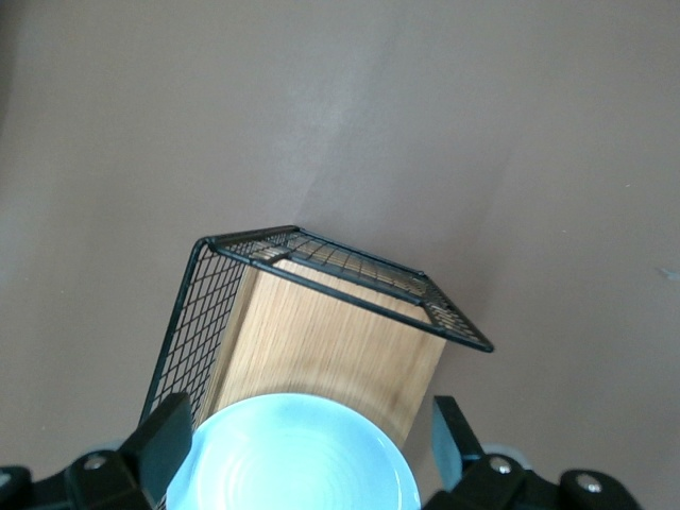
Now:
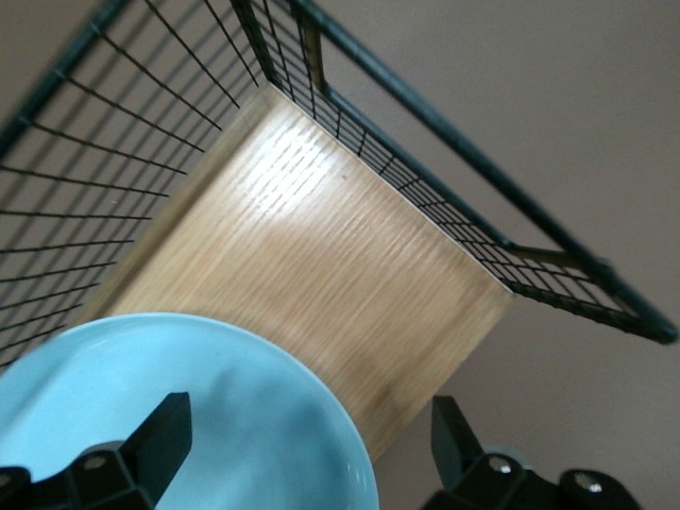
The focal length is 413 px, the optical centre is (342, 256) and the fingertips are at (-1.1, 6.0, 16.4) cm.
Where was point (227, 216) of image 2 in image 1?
[262, 328]
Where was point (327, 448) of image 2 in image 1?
[371, 444]
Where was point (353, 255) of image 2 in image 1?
[343, 325]
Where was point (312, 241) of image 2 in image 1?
[317, 325]
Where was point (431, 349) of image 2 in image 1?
[413, 364]
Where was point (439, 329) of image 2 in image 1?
[413, 351]
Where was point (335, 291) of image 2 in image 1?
[341, 349]
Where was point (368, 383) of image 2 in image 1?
[382, 395]
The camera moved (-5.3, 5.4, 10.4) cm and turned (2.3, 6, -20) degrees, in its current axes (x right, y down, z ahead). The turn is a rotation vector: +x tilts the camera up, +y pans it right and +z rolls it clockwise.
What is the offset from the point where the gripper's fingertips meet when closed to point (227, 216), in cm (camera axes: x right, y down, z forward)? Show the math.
Match in image 1: (262, 328)
Lens distortion: small
Corrected for the turn = (262, 328) rotated by (-2.3, -6, 20) degrees = (192, 307)
Parallax in y = 307 − 216 = 91 px
Pixels from centre = 307 − 256 = 51 px
Depth = (focal length × move down − pixels from centre × move ahead) / parallax = (413 × 5.4 − 51 × 10.4) / 91 = (2230.2 − 530.4) / 91 = 1699.8 / 91 = 18.7 cm
Right of the camera = (x − centre x) × depth / focal length = (227 − 342) × 18.7 / 413 = -5.2 cm
Down from the camera = (y − centre y) × depth / focal length = (216 − 256) × 18.7 / 413 = -1.8 cm
From the fingertips = (right, down, depth) − fingertips = (-5.2, -1.8, 18.7) − (-1.1, 6.0, 16.4) = (-4.1, -7.8, 2.3) cm
Would closing now pinch that exact spot? no
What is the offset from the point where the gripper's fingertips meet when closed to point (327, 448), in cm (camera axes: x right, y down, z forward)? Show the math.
Match in image 1: (371, 444)
Lens distortion: small
Corrected for the turn = (371, 444) rotated by (-2.3, -6, 20) degrees = (258, 456)
Parallax in x = 258 − 327 = -69 px
Pixels from centre = 258 − 342 = -84 px
Depth = (focal length × move right − pixels from centre × move ahead) / parallax = (413 × (-5.3) − (-84) × 10.4) / (-69) = (-2188.9 − (-873.6)) / (-69) = -1315.3 / (-69) = 19.1 cm
Right of the camera = (x − centre x) × depth / focal length = (327 − 342) × 19.1 / 413 = -0.7 cm
Down from the camera = (y − centre y) × depth / focal length = (448 − 256) × 19.1 / 413 = 8.9 cm
From the fingertips = (right, down, depth) − fingertips = (-0.7, 8.9, 19.1) − (-1.1, 6.0, 16.4) = (0.4, 2.9, 2.7) cm
Would closing now pinch that exact spot? no
